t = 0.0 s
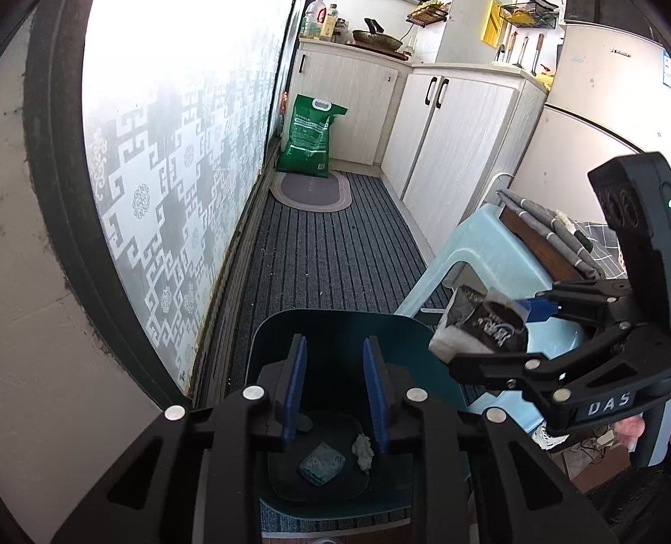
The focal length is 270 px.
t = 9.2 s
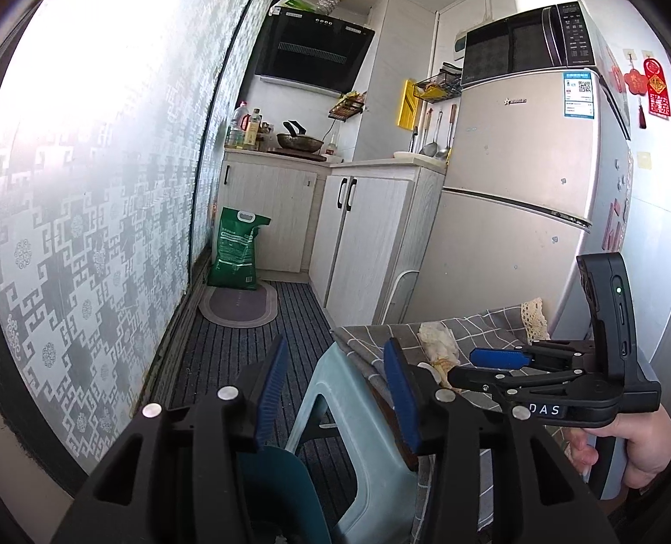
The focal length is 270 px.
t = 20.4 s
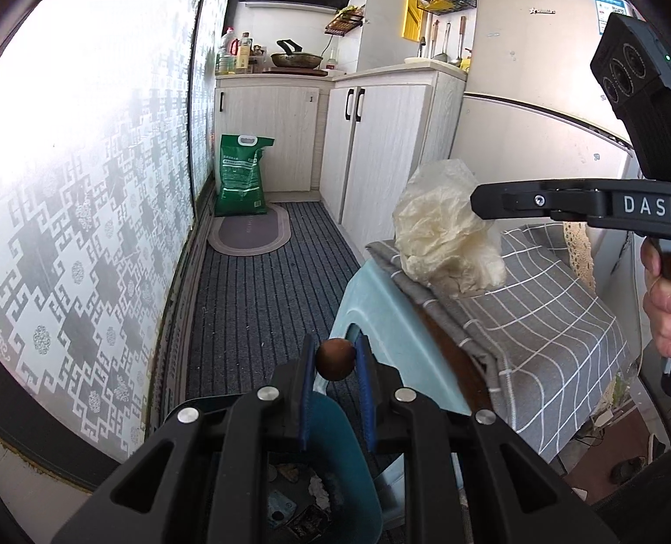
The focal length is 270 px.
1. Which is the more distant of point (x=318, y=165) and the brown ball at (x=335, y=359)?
In this photo, of point (x=318, y=165) and the brown ball at (x=335, y=359), the more distant one is point (x=318, y=165).
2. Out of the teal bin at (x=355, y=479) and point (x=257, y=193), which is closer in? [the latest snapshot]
The nearer to the camera, of the teal bin at (x=355, y=479) and point (x=257, y=193), is the teal bin at (x=355, y=479).
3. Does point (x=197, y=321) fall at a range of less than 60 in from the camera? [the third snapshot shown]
yep
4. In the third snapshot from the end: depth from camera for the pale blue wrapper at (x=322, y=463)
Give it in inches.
The pale blue wrapper at (x=322, y=463) lies at roughly 14.8 in from the camera.
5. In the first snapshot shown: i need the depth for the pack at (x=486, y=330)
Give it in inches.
The pack at (x=486, y=330) has a depth from the camera of 4.8 in.
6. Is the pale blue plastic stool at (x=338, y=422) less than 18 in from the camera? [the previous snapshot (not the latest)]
yep
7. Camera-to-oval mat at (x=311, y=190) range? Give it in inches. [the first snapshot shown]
The distance from the camera to the oval mat at (x=311, y=190) comes out to 46.5 in.
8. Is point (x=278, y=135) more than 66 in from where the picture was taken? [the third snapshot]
nope
